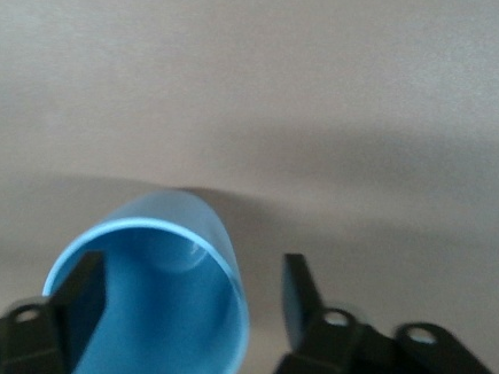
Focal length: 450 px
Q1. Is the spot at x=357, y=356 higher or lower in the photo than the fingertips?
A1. Lower.

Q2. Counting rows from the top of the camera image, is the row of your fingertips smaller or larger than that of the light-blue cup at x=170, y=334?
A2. Smaller.

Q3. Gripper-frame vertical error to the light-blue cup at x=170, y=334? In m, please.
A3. Down: 0.048 m.

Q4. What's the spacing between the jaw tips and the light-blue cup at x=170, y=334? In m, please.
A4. 0.072 m.

